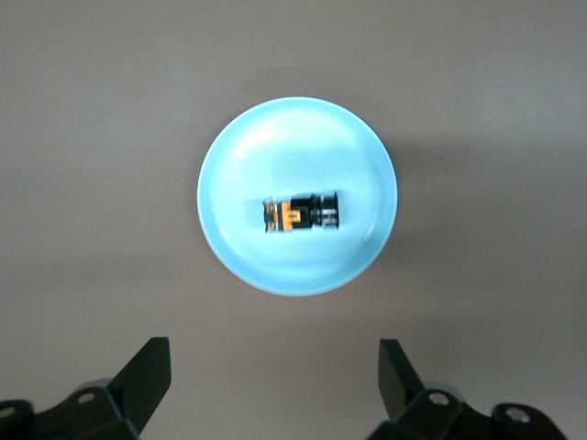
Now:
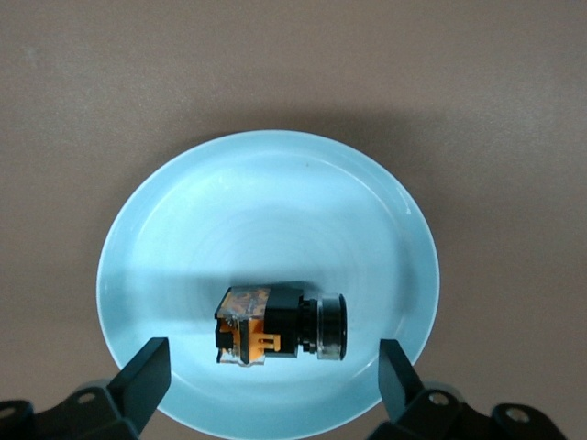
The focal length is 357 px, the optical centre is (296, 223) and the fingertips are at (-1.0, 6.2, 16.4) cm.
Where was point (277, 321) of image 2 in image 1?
[297, 204]
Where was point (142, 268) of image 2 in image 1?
[221, 188]
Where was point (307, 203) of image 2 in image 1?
[315, 143]
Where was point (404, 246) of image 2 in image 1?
[375, 167]
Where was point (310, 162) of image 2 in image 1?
[316, 117]
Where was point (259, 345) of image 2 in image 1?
[288, 219]
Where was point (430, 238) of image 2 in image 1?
[390, 162]
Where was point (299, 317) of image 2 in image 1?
[310, 203]
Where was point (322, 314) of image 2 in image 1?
[323, 202]
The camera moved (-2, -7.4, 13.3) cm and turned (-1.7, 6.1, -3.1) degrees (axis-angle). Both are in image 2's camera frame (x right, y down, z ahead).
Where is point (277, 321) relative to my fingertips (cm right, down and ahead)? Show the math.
Match in image 1: (297, 204)
Lens distortion: small
Corrected for the turn = (297, 204) rotated by (1.7, -6.1, 3.1) degrees = (260, 192)
Disparity in y = 192 - 321 = -129 px
Pixels from centre = 192 - 223 = -31 px
Depth = (focal length · move down - pixels from centre · move ahead) / disparity = (357 · (-7.4) - (-31) · 13.3) / (-129) = (-2641.8 - (-412.3)) / (-129) = -2229.5 / (-129) = 17.3 cm
Right of the camera = (x - centre x) · depth / focal length = (277 - 296) · 17.3 / 357 = -0.9 cm
Down from the camera = (y - centre y) · depth / focal length = (321 - 223) · 17.3 / 357 = 4.7 cm
Offset = (right, down, depth) - fingertips = (-0.9, 4.7, 17.3) - (-1.0, 6.2, 16.4) = (0.1, -1.5, 0.9) cm
Between the fingers? maybe
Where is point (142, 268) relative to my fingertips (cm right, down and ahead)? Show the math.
Match in image 1: (221, 188)
Lens distortion: small
Corrected for the turn = (221, 188) rotated by (1.7, -6.1, 3.1) degrees = (182, 171)
Disparity in y = 171 - 268 = -97 px
Pixels from centre = 171 - 223 = -52 px
Depth = (focal length · move down - pixels from centre · move ahead) / disparity = (357 · (-7.4) - (-52) · 13.3) / (-97) = (-2641.8 - (-691.6)) / (-97) = -1950.2 / (-97) = 20.1 cm
Right of the camera = (x - centre x) · depth / focal length = (142 - 296) · 20.1 / 357 = -8.7 cm
Down from the camera = (y - centre y) · depth / focal length = (268 - 223) · 20.1 / 357 = 2.5 cm
Offset = (right, down, depth) - fingertips = (-8.7, 2.5, 20.1) - (-1.0, 6.2, 16.4) = (-7.7, -3.7, 3.7) cm
Between the fingers? no
